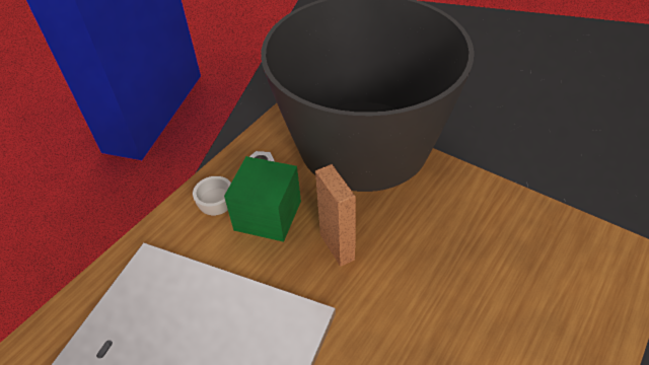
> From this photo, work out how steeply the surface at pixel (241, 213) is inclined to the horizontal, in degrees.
90 degrees
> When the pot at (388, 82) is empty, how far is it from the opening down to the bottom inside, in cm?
12 cm
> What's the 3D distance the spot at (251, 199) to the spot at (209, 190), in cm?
9 cm
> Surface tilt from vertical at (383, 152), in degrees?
12 degrees
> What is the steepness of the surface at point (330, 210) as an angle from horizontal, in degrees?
90 degrees
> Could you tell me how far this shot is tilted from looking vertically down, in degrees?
42 degrees
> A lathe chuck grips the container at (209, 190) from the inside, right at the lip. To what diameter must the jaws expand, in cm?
3 cm
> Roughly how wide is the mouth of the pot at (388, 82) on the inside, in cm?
18 cm
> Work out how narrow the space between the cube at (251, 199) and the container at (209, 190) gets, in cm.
1 cm
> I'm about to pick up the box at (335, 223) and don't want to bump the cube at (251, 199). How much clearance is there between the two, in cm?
3 cm
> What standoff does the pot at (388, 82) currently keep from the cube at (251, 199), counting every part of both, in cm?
2 cm
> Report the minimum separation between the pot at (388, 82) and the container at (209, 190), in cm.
7 cm
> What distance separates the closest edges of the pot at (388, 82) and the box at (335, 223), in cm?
3 cm
